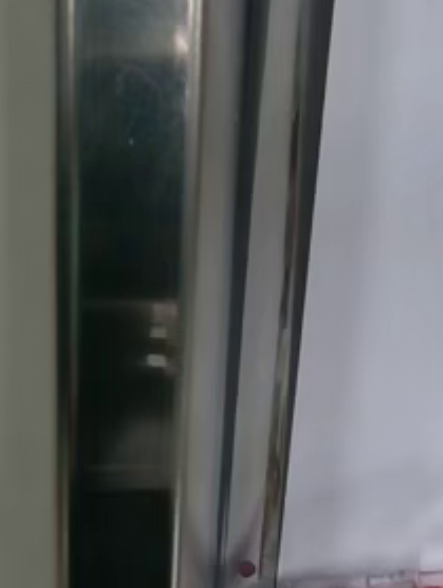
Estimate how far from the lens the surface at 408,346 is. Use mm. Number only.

102

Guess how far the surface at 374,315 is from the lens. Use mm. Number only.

101

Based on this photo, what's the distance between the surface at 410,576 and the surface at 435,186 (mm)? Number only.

50

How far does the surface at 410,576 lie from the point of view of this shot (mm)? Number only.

109

